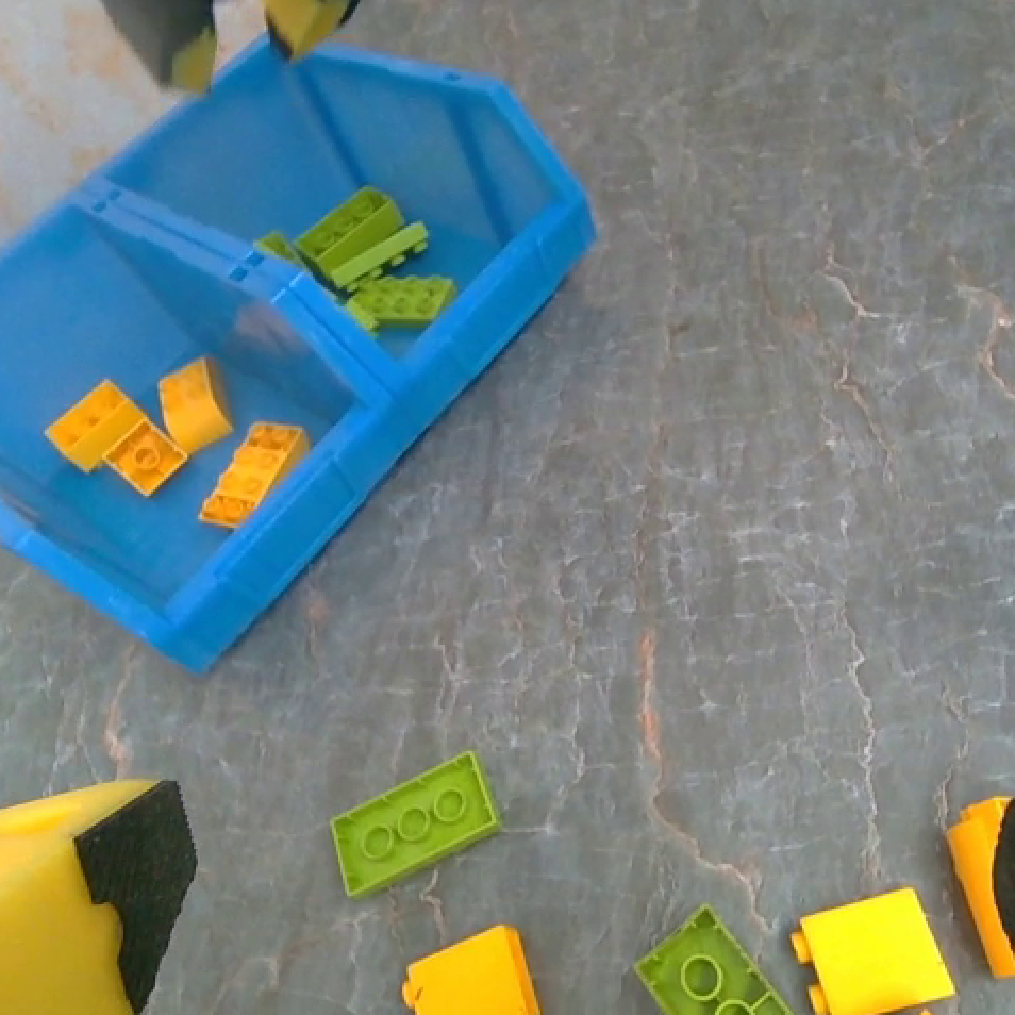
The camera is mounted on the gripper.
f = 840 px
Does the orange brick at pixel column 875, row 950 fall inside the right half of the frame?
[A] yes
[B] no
[A] yes
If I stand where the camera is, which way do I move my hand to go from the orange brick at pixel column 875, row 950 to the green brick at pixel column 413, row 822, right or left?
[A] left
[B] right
[A] left
